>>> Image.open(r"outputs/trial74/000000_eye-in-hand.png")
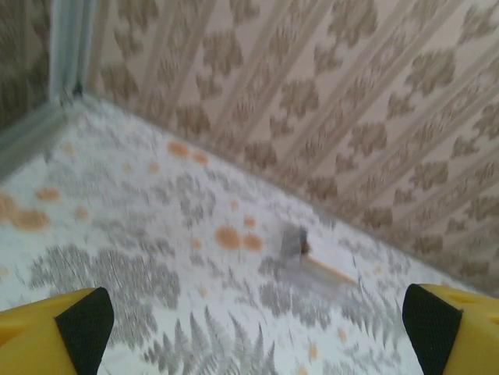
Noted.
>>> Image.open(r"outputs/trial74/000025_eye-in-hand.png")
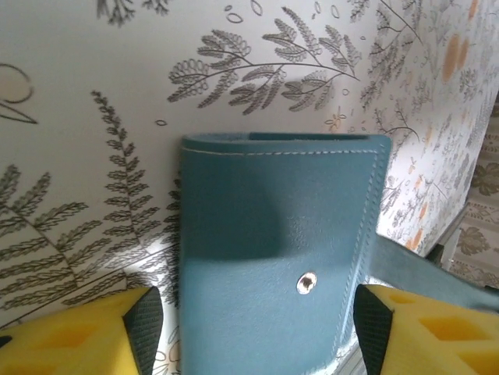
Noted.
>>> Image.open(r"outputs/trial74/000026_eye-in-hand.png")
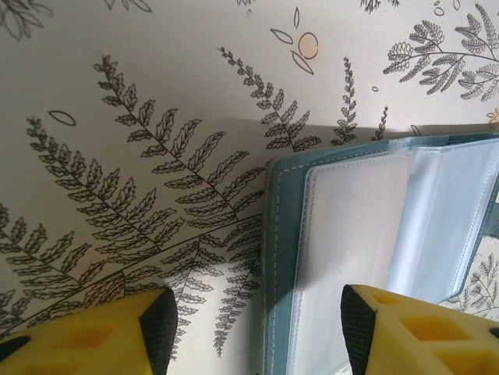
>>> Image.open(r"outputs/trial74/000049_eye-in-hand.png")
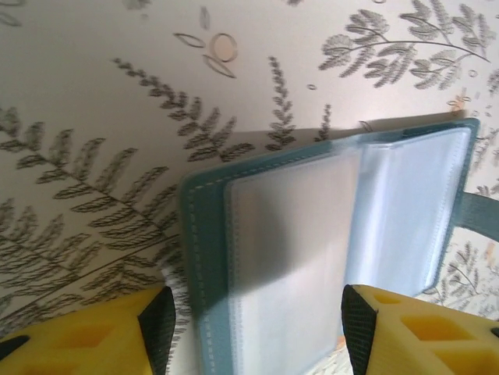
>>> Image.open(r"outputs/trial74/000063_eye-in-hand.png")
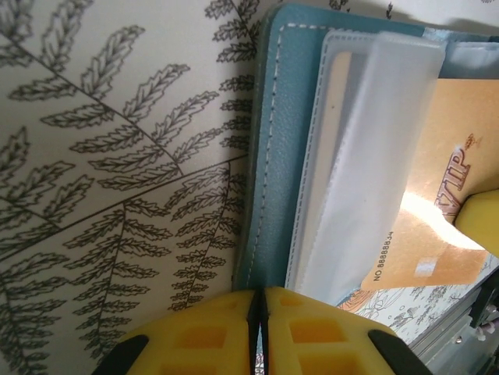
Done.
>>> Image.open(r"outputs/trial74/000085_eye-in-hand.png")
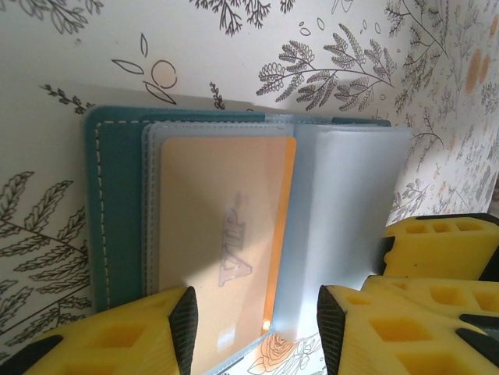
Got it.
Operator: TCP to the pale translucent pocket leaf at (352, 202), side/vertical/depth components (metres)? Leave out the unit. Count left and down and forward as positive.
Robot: -0.042, -0.008, 0.048
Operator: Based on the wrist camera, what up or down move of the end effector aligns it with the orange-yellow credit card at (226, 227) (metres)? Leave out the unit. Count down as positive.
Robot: -0.018
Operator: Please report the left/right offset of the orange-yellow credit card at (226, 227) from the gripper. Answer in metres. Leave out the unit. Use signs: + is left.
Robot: 0.010
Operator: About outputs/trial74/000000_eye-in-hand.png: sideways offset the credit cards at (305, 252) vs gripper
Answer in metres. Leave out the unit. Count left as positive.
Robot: -0.071
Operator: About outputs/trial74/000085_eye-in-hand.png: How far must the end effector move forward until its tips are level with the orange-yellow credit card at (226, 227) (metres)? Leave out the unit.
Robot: 0.013
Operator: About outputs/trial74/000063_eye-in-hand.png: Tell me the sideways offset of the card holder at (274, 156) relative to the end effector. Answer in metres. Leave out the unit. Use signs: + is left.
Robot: -0.004
